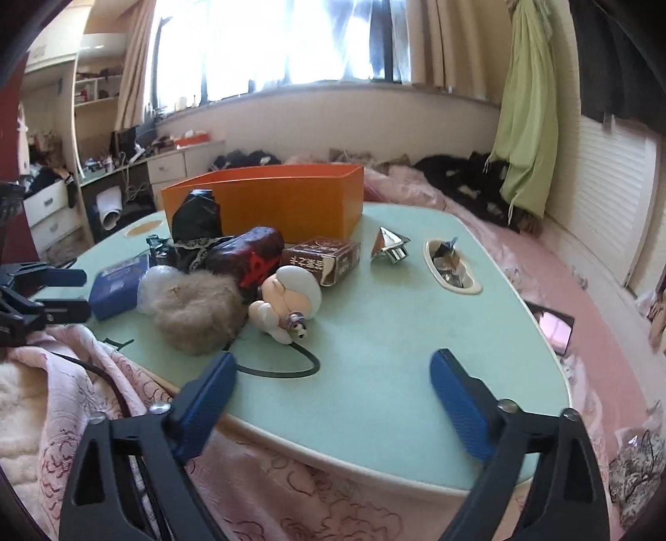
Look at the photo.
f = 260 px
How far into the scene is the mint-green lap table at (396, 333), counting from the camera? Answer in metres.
0.142m
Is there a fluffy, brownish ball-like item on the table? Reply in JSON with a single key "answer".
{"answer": "yes"}
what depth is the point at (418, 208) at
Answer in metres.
0.363m
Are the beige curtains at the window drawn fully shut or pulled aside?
The beige curtains are pulled aside, letting daylight in.
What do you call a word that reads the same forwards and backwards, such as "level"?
A word that reads the same in both directions is called a palindrome.
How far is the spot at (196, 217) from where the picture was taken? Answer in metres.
0.178m
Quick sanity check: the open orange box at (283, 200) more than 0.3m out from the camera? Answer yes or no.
No
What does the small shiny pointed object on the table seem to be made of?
It seems to be made of metal or something with a silvery metallic finish.
